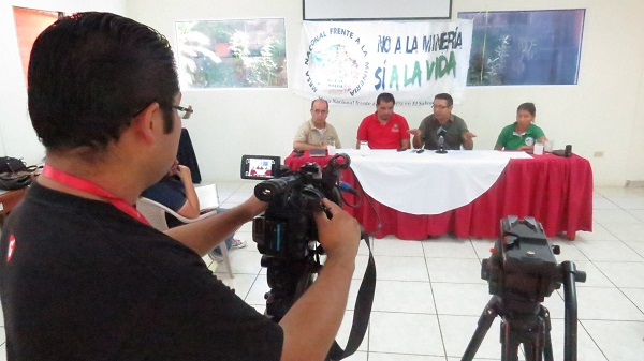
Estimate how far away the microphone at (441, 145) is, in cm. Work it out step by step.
Edges: (441, 135), (441, 153)
Actual size parallel to the image plane ≈ 15.0 cm
Apparent size = 153 − 135 = 18 px
Focal length ≈ 410 px
Distance from the camera = focal length × actual size / apparent size = 410 × 15.0 / 18 = 341.7 cm
